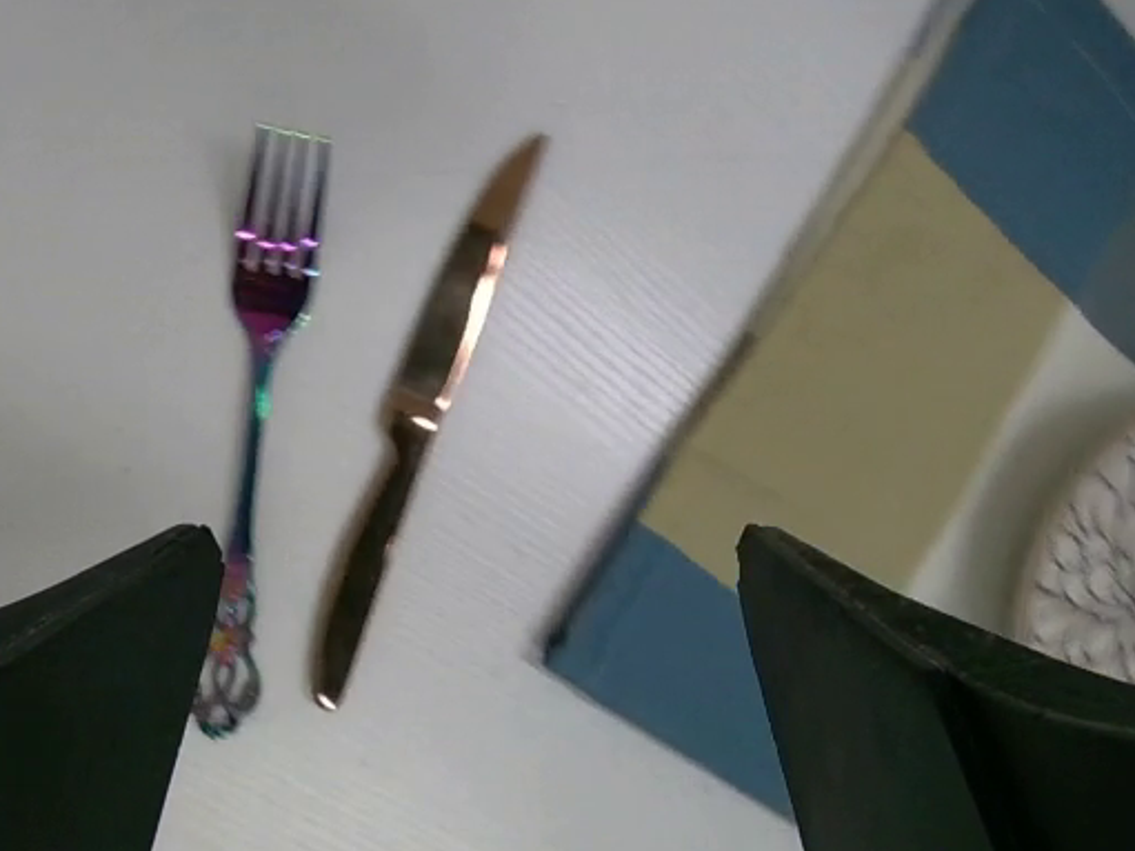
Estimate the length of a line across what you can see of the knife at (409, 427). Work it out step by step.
Actual span ~ 20.2 cm
Edges: (313, 683), (515, 149)
Span in the image = sqrt((515 - 313)**2 + (683 - 149)**2) = 571 px
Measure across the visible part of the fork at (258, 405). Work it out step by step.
Actual span ~ 20.5 cm
Edges: (223, 735), (288, 132)
Span in the image = sqrt((288 - 223)**2 + (735 - 132)**2) = 606 px
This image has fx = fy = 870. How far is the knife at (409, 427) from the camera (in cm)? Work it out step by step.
Distance from the camera = focal length * actual span / span in the image = 870 * 20.2 / 571 = 30.8 cm
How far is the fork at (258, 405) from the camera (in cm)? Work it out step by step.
Distance from the camera = focal length * actual span / span in the image = 870 * 20.5 / 606 = 29.4 cm
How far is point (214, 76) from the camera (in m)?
0.28
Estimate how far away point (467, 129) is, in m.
0.30
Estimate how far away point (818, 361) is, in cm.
35.0
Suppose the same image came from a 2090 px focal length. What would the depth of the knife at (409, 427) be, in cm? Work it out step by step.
Distance from the camera = focal length * actual span / span in the image = 2090 * 20.2 / 571 = 73.9 cm
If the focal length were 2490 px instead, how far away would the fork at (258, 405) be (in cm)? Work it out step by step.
Distance from the camera = focal length * actual span / span in the image = 2490 * 20.5 / 606 = 84.2 cm
